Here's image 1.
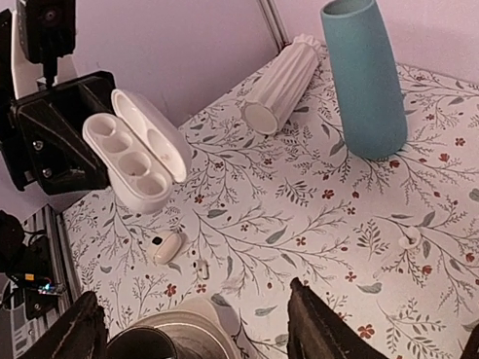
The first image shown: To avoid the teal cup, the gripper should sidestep left.
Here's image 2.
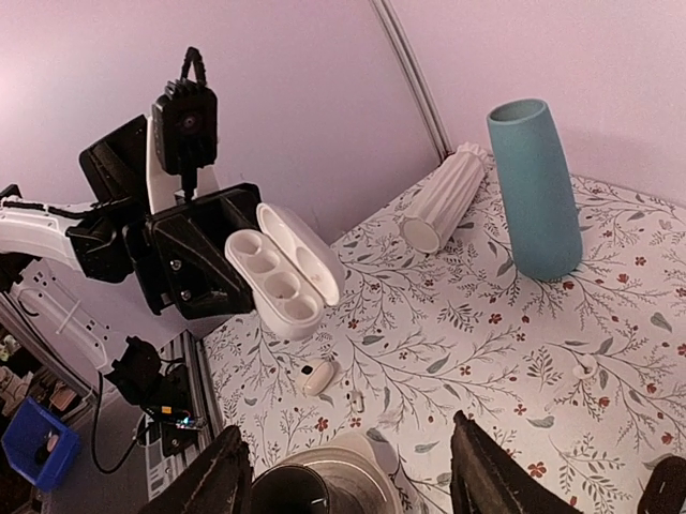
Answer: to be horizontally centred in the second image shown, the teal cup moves left.
